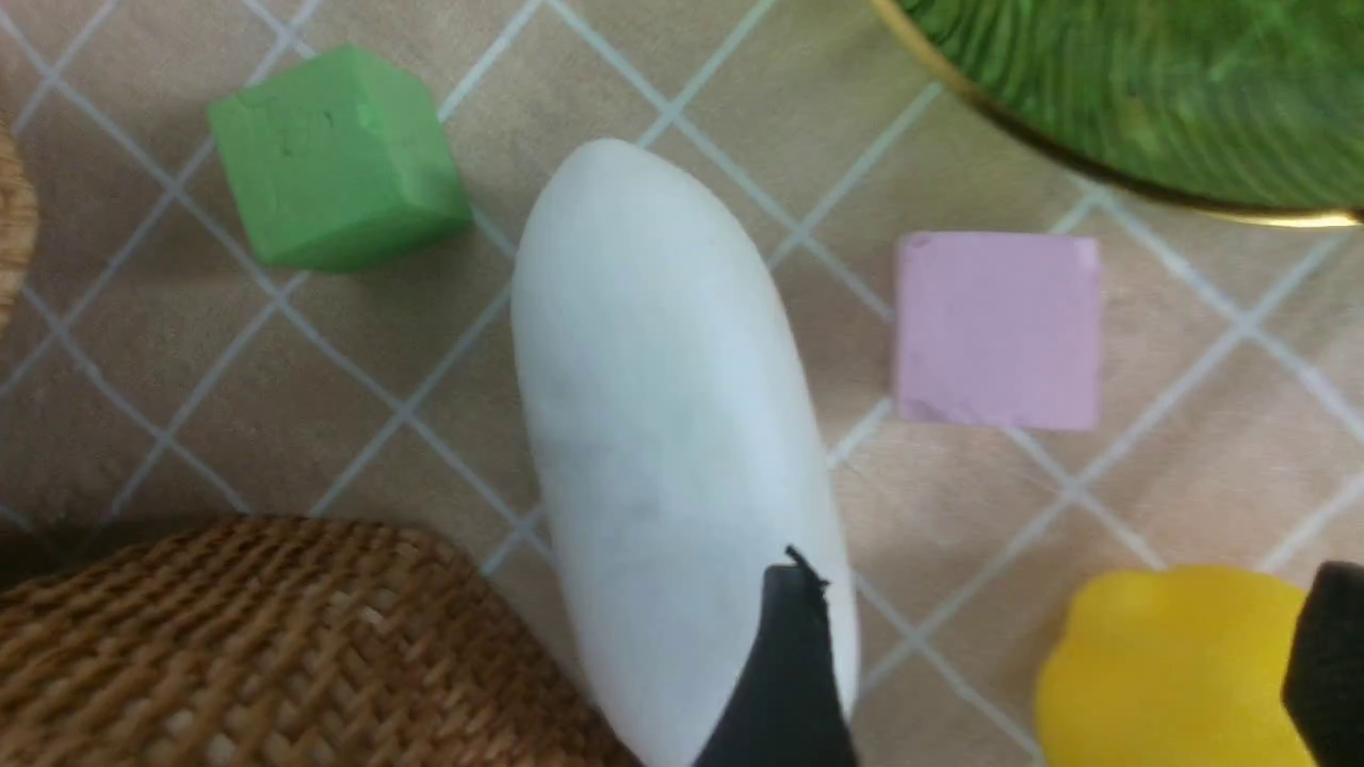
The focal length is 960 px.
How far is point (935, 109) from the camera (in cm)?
21.2
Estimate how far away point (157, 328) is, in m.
0.247
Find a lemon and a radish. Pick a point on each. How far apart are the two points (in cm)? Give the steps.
Lemon: at (1162, 671), depth ≈ 16.1 cm
Radish: at (661, 426), depth ≈ 16.7 cm
Gap in the image plane ≈ 9.3 cm
Depth gap = 16.7 - 16.1 = 0.6 cm
Total distance = √(gap in the image plane² + depth gap²) = √(9.3² + 0.6²) = 9.3 cm
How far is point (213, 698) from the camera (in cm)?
15.3
